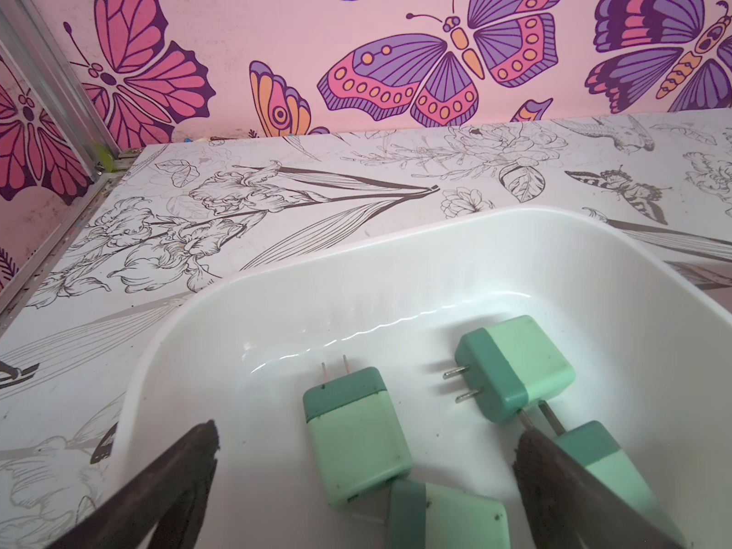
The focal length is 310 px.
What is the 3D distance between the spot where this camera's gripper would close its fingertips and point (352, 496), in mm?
53

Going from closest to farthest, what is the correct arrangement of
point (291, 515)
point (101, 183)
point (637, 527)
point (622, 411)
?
point (637, 527) < point (291, 515) < point (622, 411) < point (101, 183)

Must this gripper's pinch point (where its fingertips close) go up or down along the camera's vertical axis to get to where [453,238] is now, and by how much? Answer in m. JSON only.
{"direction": "up", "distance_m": 0.070}

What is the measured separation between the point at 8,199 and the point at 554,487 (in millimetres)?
492

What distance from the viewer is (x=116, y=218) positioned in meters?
0.29

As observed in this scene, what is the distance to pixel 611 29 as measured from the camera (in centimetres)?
37.7

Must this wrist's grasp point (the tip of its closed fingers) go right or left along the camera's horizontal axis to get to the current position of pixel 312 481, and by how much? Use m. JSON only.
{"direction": "left", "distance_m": 0.027}

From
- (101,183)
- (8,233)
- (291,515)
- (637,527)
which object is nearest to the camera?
(637,527)

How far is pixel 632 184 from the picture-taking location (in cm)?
31.4

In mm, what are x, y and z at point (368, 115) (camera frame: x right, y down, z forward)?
(3, -203, 416)

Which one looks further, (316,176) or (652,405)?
(316,176)

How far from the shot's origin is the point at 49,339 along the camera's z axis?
211mm

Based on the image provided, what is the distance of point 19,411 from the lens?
0.593ft

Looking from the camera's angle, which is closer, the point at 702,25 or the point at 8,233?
the point at 8,233

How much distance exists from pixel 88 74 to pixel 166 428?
0.45 metres

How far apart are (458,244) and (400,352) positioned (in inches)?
2.86

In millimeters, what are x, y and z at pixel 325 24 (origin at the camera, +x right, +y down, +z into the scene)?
(-46, -268, 347)

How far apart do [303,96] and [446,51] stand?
7.28 inches

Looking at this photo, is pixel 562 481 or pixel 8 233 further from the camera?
pixel 8 233

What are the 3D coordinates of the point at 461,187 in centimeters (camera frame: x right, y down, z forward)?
(9.8, -8.4, 31.3)

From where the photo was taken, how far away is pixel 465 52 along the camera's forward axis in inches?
14.68

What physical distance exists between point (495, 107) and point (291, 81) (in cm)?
27.6

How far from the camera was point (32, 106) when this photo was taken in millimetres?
348

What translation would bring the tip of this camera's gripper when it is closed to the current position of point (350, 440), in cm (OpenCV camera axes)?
(-0.7, 2.1, 4.4)

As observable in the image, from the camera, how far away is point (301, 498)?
14.9 centimetres

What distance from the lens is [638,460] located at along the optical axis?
15.5 centimetres

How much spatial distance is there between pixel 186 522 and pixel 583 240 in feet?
0.70
